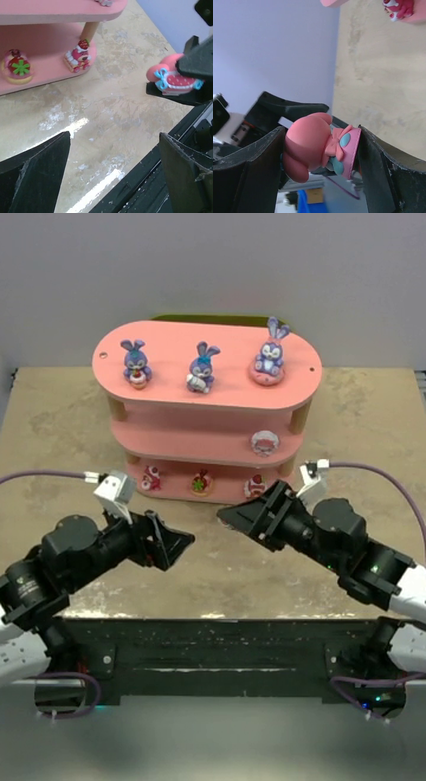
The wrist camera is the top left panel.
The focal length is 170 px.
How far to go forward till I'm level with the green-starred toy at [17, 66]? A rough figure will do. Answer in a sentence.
The along-axis distance from the fingertips to the green-starred toy at [17, 66] works out to 6in.

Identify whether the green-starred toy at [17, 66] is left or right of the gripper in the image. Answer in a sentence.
Relative to the end effector, the green-starred toy at [17, 66] falls on the left.

